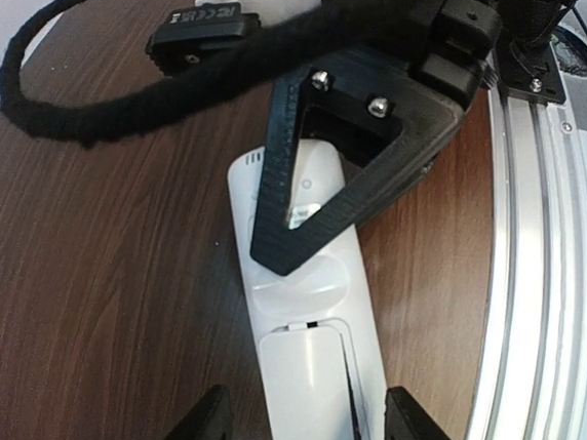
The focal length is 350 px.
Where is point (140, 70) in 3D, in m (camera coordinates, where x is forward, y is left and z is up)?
(0.347, 0.178, 0.173)

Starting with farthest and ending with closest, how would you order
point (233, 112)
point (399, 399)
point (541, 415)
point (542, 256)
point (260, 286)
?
point (233, 112), point (542, 256), point (541, 415), point (260, 286), point (399, 399)

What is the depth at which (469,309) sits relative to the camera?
0.660 ft

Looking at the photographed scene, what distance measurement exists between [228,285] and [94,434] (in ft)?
0.560

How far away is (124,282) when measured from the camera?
0.251m

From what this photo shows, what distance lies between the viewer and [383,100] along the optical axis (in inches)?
3.93

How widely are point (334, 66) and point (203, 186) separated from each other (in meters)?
0.187

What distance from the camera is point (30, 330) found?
251 mm

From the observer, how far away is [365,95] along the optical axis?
102mm

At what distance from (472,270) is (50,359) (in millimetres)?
349

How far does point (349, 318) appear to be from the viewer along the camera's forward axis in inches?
4.38

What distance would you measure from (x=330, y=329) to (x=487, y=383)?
0.150 m

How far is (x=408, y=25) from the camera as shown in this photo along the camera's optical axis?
0.087 meters

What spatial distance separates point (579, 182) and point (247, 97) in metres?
0.297

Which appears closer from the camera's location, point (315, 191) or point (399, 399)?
point (399, 399)

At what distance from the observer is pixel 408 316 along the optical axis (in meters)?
0.207

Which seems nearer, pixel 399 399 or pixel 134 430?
pixel 399 399

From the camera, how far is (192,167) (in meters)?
0.278

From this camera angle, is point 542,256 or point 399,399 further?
point 542,256

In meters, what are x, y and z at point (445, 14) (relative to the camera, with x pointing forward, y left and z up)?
(0.082, -0.044, 0.060)

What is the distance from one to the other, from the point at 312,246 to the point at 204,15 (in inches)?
4.40

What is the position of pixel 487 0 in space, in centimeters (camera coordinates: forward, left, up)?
(11.6, -8.6, 9.9)

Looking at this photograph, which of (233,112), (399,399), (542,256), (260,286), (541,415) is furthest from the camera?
(233,112)
